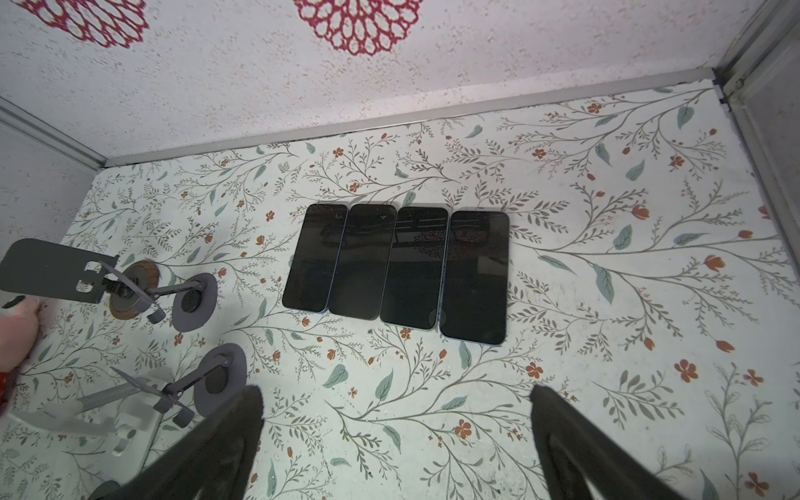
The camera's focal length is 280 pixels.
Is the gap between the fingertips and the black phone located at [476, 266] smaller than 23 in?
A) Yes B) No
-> A
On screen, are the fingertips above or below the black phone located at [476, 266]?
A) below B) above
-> A
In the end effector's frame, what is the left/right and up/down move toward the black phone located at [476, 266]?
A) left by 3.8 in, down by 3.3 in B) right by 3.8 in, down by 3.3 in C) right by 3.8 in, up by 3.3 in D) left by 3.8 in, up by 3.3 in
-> B
